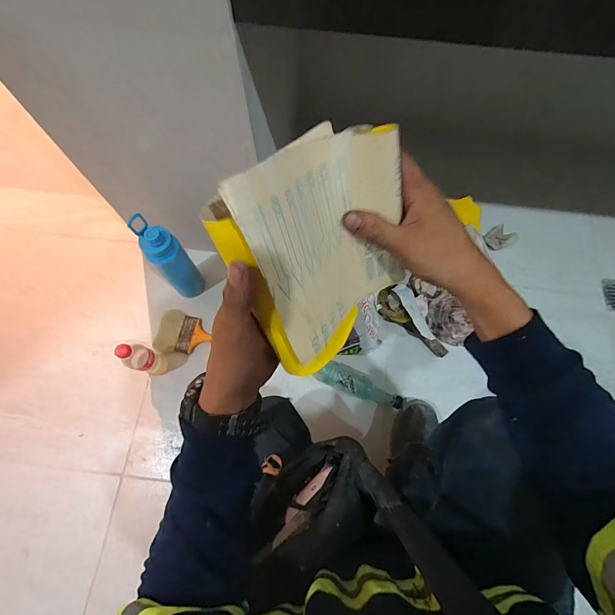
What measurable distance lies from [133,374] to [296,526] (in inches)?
24.66

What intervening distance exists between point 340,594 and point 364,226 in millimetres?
332

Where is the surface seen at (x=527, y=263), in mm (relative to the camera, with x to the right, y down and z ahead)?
(666, -134, 1003)

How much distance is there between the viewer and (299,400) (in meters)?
0.835

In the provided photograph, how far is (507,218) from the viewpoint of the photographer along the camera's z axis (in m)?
1.006

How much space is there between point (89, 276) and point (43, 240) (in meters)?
0.226

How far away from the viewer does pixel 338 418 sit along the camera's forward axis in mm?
822

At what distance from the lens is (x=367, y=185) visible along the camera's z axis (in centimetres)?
28.2

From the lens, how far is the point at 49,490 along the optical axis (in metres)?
0.782

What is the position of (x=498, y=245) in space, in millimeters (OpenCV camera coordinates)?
(554, -180, 962)

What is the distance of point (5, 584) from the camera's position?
70.9 centimetres

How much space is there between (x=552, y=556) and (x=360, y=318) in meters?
0.454

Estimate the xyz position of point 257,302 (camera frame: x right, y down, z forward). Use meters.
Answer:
(-0.038, -0.004, 0.253)

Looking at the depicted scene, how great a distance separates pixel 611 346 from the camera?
36.54 inches

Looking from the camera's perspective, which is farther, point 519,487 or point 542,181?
point 542,181

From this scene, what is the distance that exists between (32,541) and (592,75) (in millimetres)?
1832

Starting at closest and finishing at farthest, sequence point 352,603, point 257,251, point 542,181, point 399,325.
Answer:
point 257,251, point 352,603, point 399,325, point 542,181

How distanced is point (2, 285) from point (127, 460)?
0.617 m

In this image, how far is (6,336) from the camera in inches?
35.32

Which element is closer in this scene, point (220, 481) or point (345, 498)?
point (220, 481)

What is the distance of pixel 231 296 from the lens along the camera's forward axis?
0.723 feet

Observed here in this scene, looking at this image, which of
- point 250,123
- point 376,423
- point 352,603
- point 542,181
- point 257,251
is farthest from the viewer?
point 542,181

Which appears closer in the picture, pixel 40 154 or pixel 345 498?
pixel 345 498
